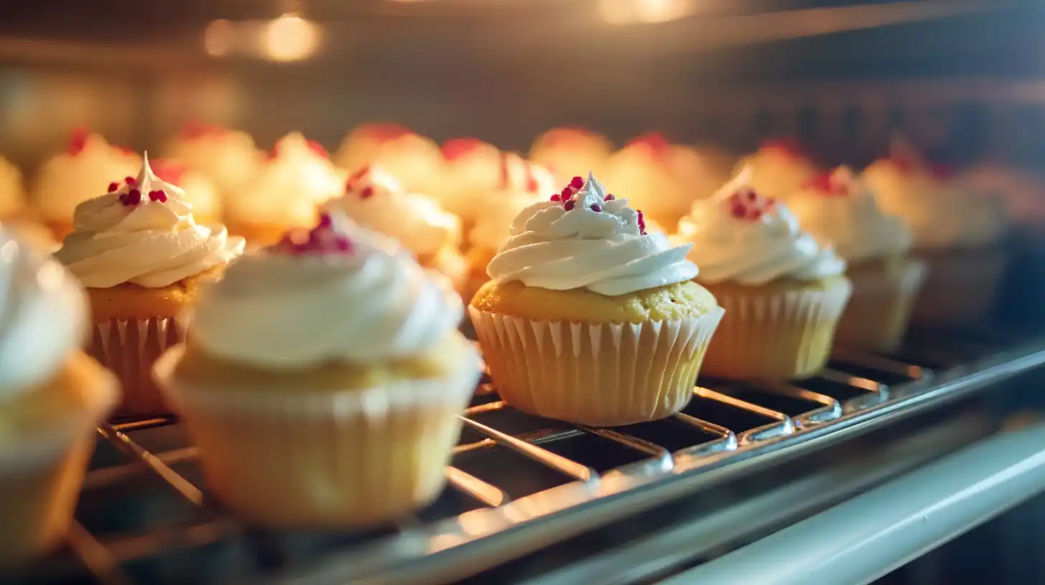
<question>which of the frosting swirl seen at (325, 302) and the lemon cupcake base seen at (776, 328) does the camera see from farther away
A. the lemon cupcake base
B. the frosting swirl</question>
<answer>A. the lemon cupcake base</answer>
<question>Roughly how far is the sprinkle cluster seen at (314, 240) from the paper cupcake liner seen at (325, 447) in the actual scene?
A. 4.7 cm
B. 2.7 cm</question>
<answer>A. 4.7 cm</answer>
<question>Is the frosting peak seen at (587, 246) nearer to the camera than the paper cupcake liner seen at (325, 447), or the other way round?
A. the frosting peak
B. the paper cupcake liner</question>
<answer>B. the paper cupcake liner</answer>
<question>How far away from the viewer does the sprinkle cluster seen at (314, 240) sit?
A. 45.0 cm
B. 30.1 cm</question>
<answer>B. 30.1 cm</answer>
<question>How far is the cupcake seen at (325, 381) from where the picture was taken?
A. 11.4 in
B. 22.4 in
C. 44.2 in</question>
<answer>A. 11.4 in</answer>
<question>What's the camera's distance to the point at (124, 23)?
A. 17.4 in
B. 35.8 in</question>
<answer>A. 17.4 in</answer>
